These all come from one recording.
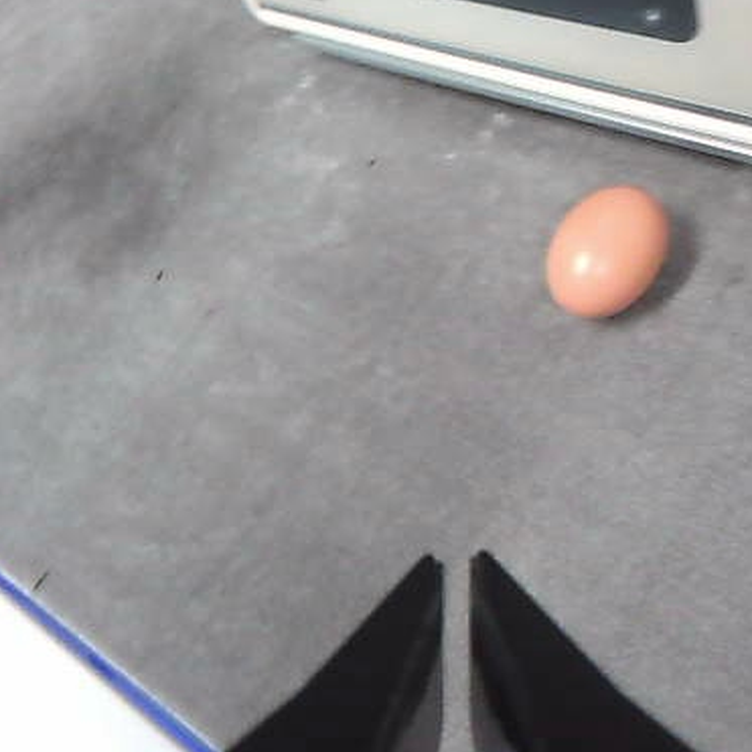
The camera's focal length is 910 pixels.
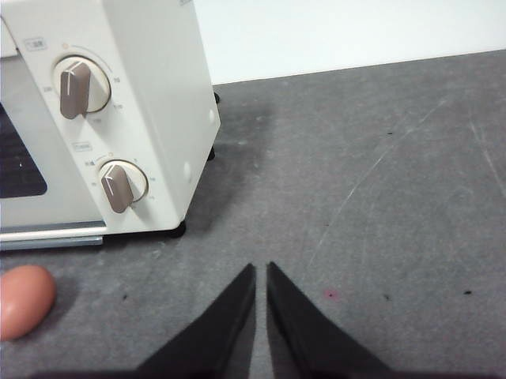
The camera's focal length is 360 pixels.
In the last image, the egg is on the left.
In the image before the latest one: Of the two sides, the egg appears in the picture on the right.
